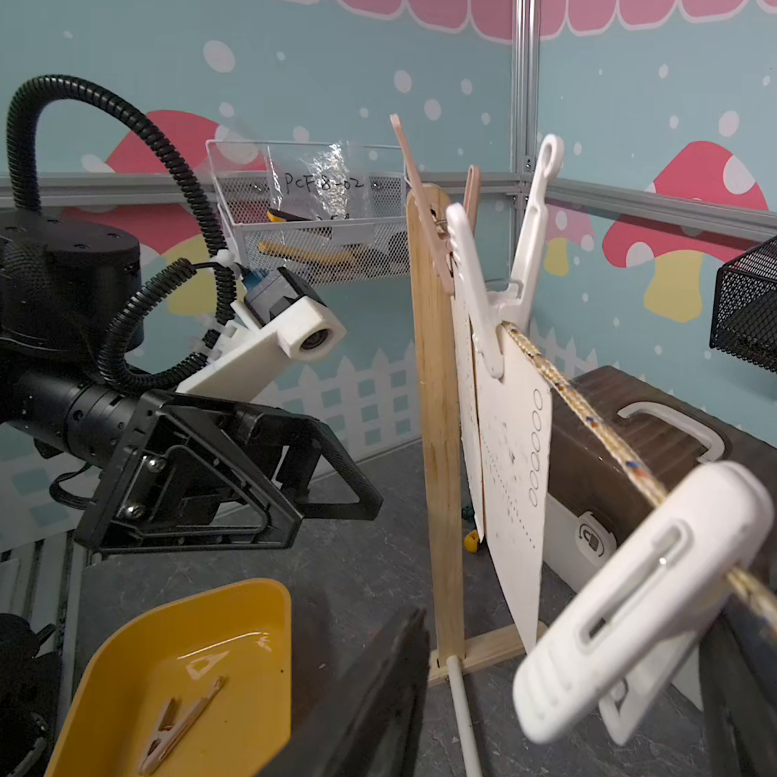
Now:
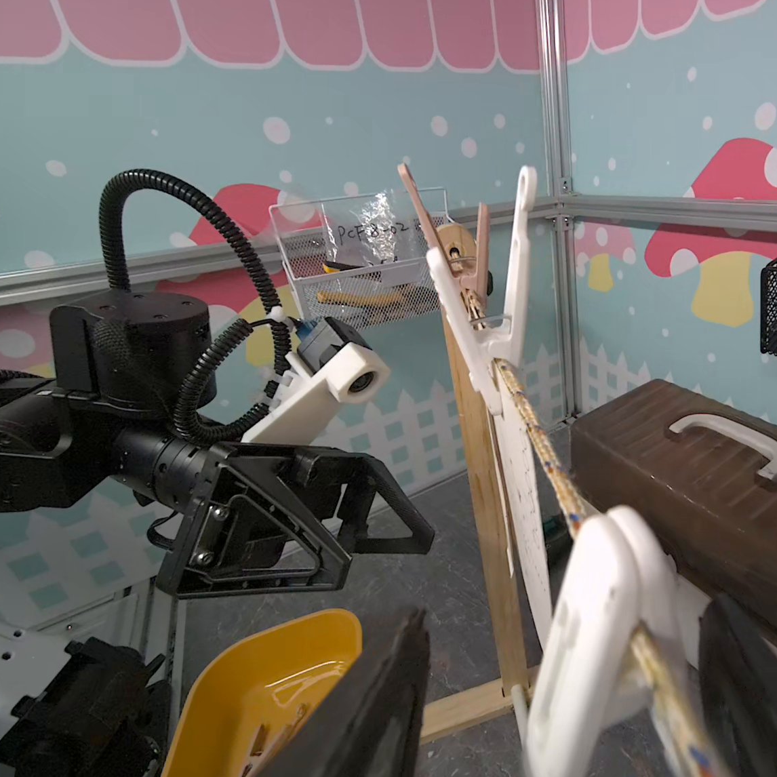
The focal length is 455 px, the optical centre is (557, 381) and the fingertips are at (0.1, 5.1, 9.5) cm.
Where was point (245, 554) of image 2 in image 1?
[178, 511]
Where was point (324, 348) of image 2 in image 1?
[276, 300]
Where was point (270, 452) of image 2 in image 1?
[207, 406]
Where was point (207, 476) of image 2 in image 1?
[137, 425]
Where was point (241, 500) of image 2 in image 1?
[180, 450]
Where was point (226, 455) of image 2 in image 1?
[161, 404]
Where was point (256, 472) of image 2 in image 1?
[198, 423]
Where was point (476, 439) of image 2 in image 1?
[435, 408]
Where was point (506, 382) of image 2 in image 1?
[519, 345]
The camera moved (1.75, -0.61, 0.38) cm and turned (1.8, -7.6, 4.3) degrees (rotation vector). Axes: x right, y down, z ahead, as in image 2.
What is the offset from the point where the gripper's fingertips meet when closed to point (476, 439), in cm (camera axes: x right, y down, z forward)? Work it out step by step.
In image 1: (435, 408)
Lens distortion: small
Corrected for the turn = (435, 408) rotated by (-1.8, 7.6, -4.3) degrees = (500, 428)
Disparity in x = 500 - 476 = 24 px
Pixels from centre = 500 - 557 = -57 px
Depth = (focal length * move right - pixels from centre * move ahead) / disparity = (455 * 1.75 - (-57) * 0.38) / 24 = (796.25 - (-21.66)) / 24 = 817.91 / 24 = 34.1 cm
Right of the camera ~ -6.0 cm
Down from the camera ~ 4.1 cm
From the fingertips = (right, down, depth) - fingertips = (-6.0, 4.1, 34.1) - (0.1, 5.1, 9.5) = (-6.1, -1.0, 24.6) cm
Between the fingers? no
